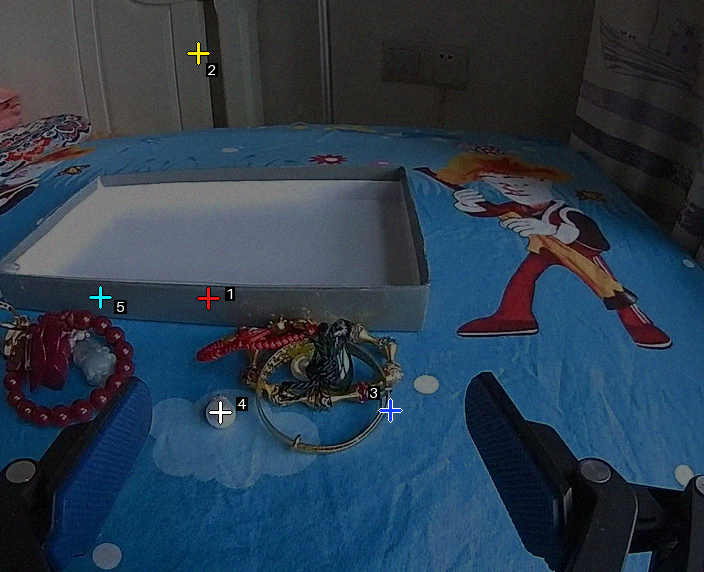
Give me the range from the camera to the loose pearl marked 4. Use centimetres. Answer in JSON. {"value_cm": 18.3}
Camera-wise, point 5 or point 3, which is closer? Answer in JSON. {"value": "point 3"}
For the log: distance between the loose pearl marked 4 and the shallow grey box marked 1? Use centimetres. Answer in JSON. {"value_cm": 7.1}
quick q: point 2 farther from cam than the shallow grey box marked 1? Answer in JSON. {"value": true}
